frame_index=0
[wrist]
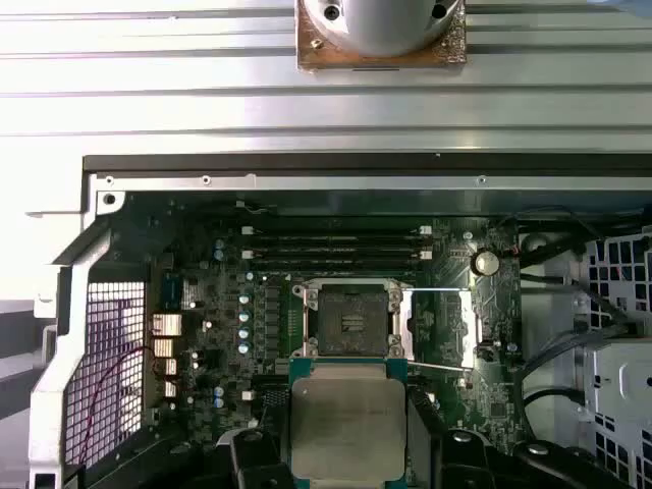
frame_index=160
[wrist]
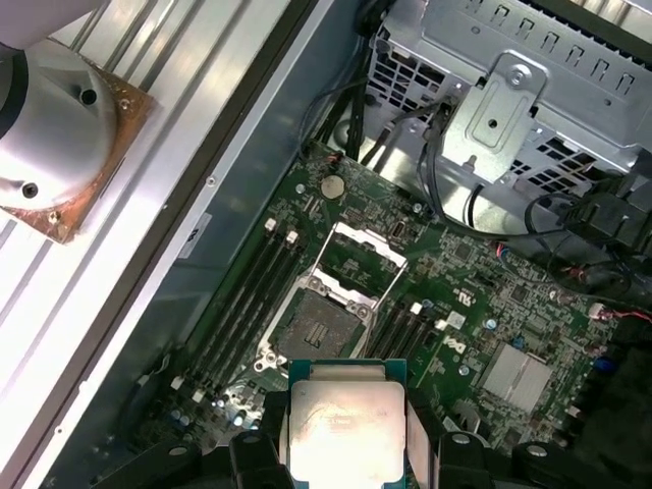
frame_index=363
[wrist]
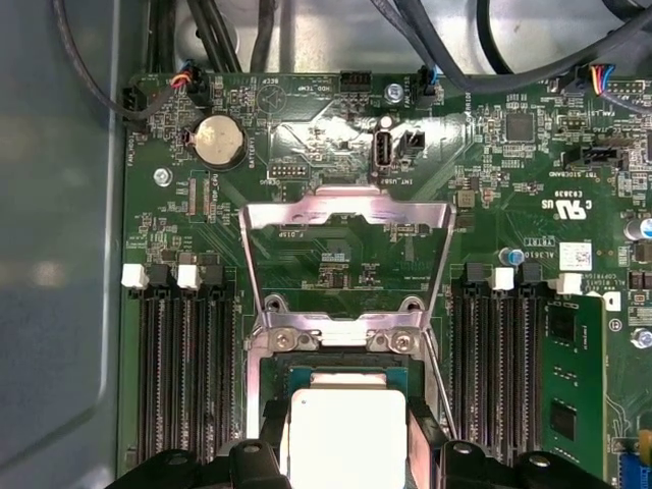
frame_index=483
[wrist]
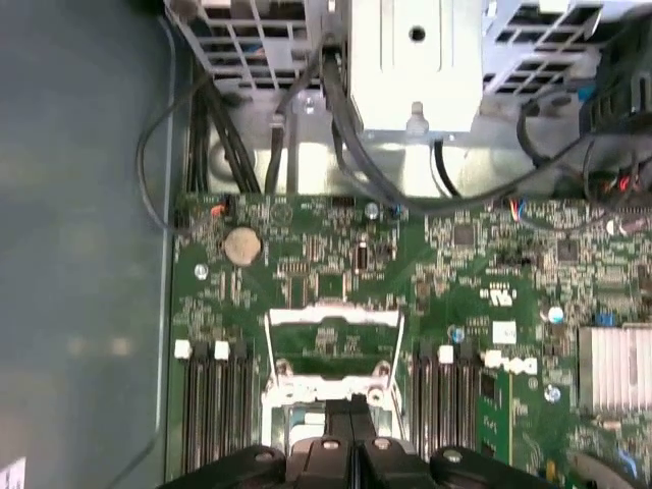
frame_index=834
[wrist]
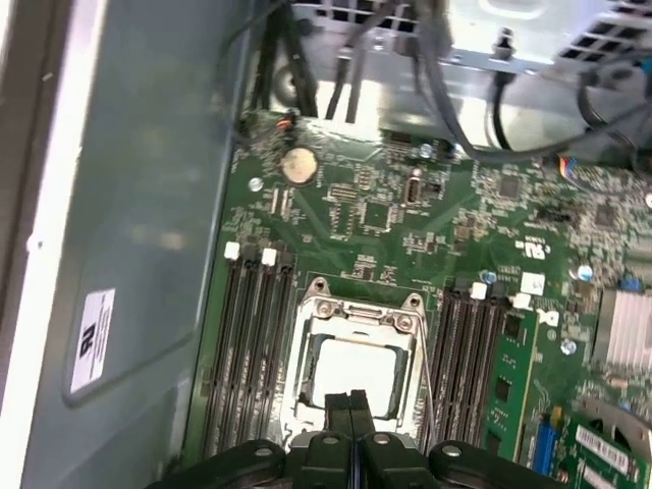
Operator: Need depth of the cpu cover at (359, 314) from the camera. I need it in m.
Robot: 0.228 m
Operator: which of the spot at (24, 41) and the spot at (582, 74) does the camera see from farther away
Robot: the spot at (582, 74)
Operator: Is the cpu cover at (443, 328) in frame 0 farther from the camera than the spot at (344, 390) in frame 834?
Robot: yes
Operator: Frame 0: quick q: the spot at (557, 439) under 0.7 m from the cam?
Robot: yes
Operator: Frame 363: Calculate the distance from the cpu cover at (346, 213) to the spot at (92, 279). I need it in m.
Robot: 0.100 m
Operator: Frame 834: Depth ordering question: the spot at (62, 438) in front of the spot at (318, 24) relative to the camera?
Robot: yes
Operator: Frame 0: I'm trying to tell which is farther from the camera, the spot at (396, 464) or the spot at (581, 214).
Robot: the spot at (581, 214)
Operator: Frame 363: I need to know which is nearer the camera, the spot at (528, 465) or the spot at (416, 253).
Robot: the spot at (528, 465)
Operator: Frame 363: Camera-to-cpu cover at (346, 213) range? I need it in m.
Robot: 0.164 m
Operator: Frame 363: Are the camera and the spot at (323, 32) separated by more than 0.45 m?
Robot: no
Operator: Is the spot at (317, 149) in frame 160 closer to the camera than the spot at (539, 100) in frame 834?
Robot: no
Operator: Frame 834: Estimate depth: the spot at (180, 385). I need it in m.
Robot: 0.221 m
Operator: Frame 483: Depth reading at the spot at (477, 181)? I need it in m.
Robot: 0.240 m
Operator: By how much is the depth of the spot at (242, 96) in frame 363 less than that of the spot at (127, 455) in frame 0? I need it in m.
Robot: 0.110 m
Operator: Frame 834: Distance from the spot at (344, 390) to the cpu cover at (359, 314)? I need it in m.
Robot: 0.043 m
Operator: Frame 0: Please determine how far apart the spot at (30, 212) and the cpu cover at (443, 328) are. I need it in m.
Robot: 0.300 m
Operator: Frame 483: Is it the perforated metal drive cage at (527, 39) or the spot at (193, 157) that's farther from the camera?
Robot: the spot at (193, 157)
